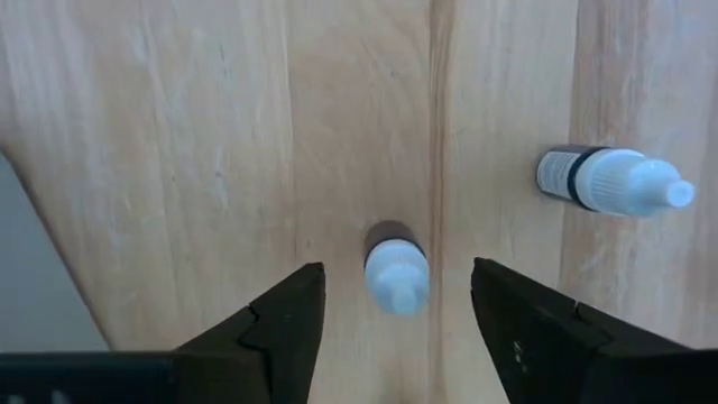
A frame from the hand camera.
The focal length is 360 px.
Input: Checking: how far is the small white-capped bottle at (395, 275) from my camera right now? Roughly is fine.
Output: 9cm
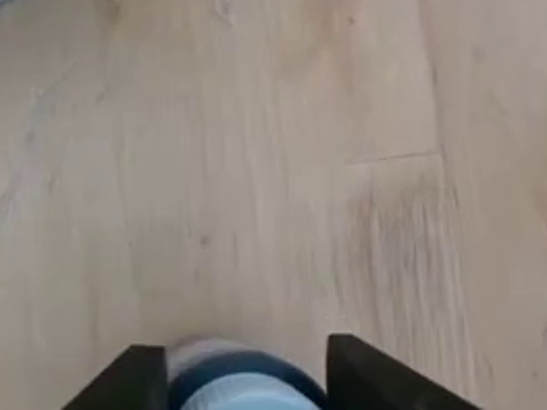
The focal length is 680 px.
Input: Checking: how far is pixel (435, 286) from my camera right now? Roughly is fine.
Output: 20cm
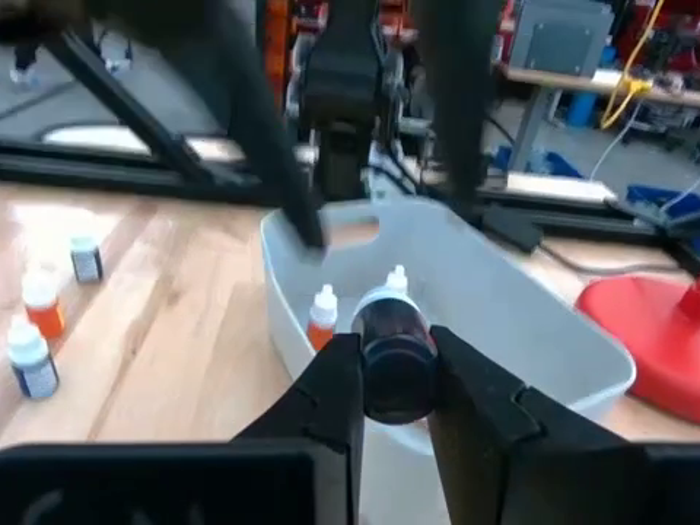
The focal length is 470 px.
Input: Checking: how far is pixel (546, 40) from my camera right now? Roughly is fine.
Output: 188cm
